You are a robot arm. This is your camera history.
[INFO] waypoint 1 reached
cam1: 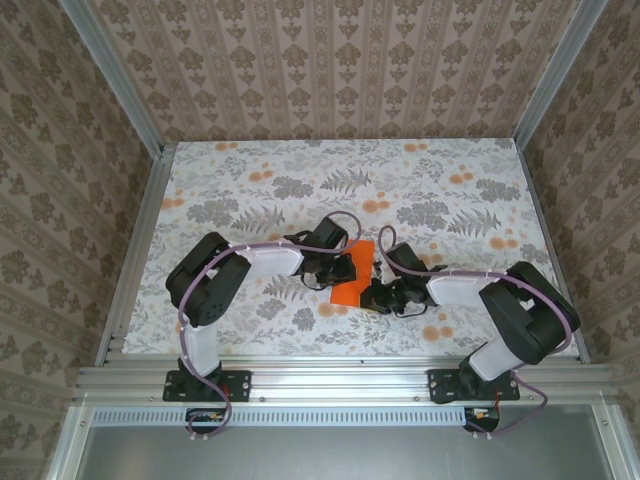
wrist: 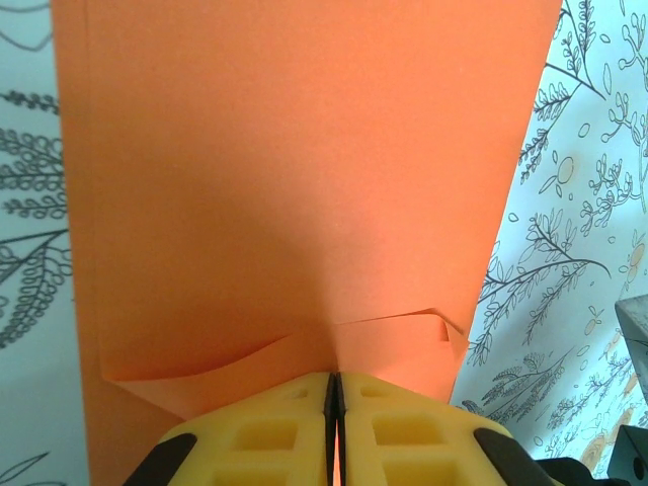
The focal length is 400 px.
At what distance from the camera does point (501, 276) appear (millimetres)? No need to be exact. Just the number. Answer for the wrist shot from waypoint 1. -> 123
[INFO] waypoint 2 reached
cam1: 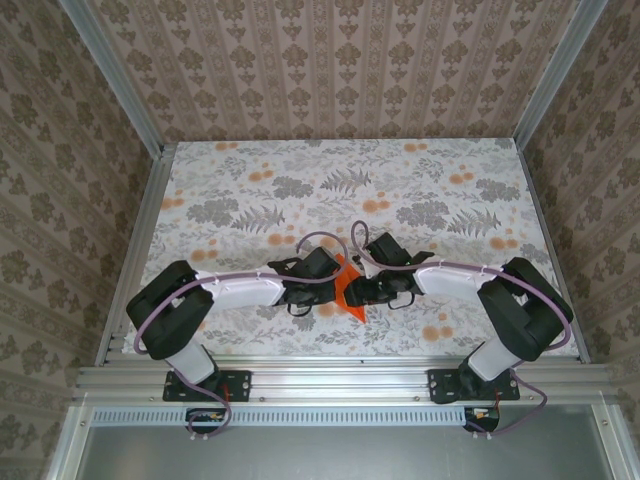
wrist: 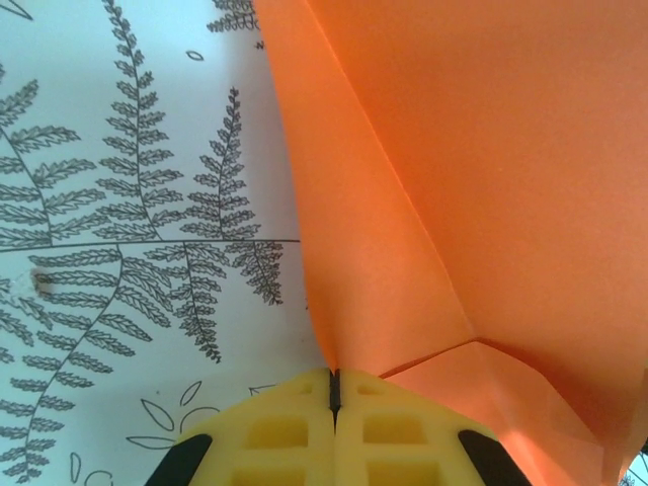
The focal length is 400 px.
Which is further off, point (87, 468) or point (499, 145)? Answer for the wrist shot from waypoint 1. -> point (499, 145)
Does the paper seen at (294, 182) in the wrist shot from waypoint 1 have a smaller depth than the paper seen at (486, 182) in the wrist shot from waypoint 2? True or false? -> True.
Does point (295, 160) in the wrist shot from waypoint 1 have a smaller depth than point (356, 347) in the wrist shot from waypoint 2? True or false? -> True.
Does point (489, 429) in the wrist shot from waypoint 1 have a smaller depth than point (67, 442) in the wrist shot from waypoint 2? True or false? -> True.
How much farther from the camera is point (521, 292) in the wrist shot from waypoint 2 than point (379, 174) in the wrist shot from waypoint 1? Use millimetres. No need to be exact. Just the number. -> 22
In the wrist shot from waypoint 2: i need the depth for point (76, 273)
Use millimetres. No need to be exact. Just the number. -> 81
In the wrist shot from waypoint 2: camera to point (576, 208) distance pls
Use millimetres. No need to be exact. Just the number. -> 95
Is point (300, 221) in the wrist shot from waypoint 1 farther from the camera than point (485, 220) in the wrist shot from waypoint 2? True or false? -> False.
